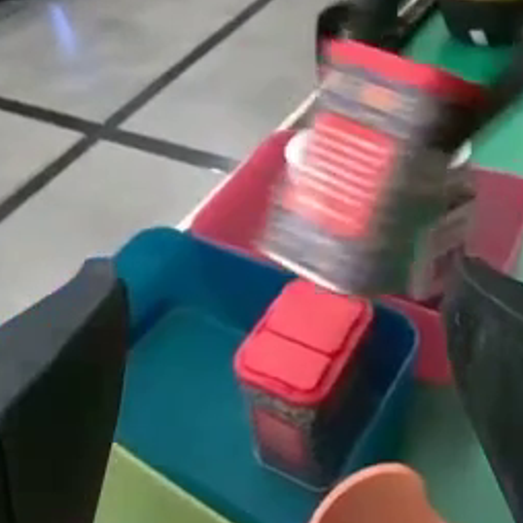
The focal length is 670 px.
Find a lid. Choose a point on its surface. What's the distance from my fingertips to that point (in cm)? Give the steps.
Where the fingertips would meet: at (283, 292), depth ≈ 11.0 cm
Lid: at (295, 353), depth ≈ 32.2 cm
Forward = object depth - fingertip depth = 32.2 - 11.0 = 21.2 cm
Right of the fingertips ≈ 2.5 cm
Down from the fingertips ≈ 6.6 cm
Straight-line distance = √(forward² + right² + down²) = √(21.2² + 2.5² + 6.6²) = 22.3 cm
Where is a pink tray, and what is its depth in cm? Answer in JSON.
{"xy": [231, 215], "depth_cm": 46.3}
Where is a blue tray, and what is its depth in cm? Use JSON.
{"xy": [204, 291], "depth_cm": 45.3}
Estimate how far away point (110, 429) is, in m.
0.092
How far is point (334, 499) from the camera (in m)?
0.262
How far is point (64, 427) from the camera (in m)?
0.074
